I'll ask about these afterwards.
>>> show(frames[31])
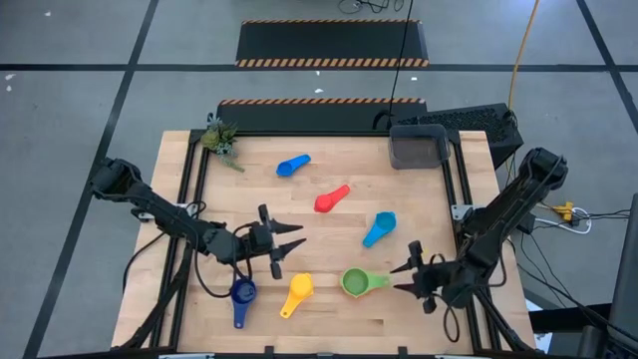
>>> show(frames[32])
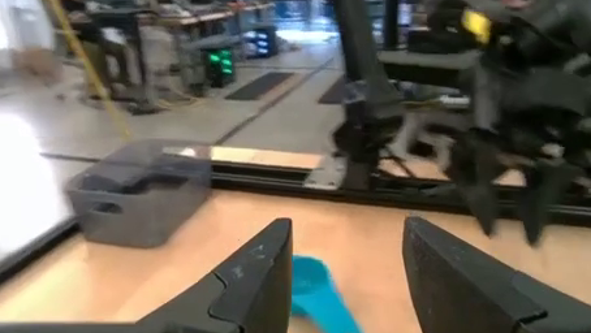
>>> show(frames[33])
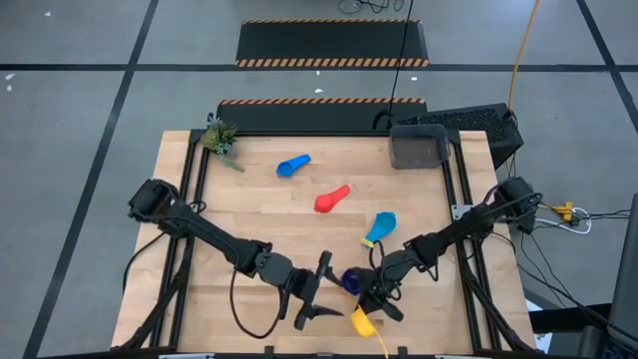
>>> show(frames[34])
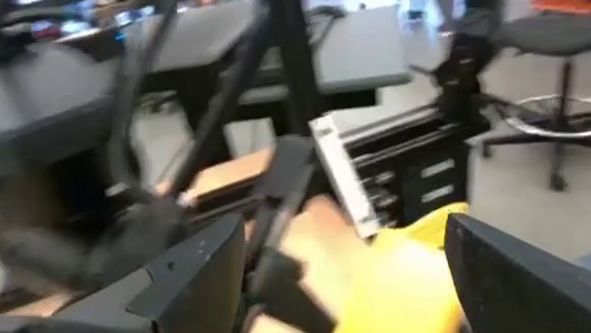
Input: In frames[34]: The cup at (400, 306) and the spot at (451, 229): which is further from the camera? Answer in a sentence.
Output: Ranking the cup at (400, 306) and the spot at (451, 229) by depth, the farther comes out as the cup at (400, 306).
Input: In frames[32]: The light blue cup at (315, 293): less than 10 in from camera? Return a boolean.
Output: False
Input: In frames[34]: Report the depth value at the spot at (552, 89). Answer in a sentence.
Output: Judging by eye, the spot at (552, 89) is 85.9 in from the camera.
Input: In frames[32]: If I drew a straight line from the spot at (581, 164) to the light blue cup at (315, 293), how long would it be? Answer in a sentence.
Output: Between the spot at (581, 164) and the light blue cup at (315, 293), the distance is 10.4 in.
